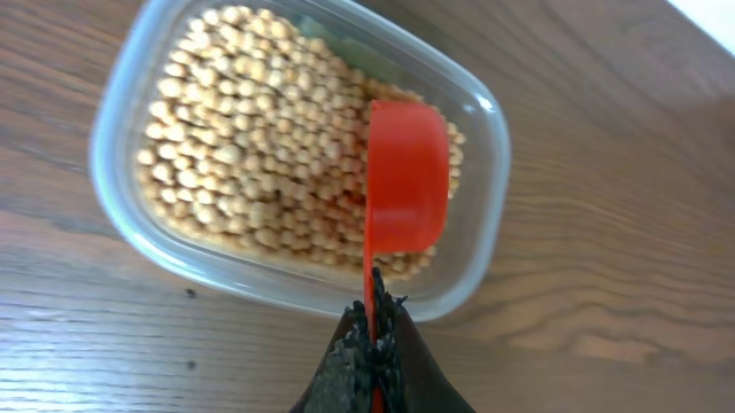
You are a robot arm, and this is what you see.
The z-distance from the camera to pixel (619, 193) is 339 mm.
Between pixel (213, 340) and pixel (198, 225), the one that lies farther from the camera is pixel (213, 340).
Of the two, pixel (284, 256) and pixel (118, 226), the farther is pixel (284, 256).
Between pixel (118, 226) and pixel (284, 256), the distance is 59 mm.
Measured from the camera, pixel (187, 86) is 132 mm away.
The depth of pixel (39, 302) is 162 mm.
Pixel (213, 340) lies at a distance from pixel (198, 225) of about 86 mm.
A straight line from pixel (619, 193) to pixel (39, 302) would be 420 mm long.
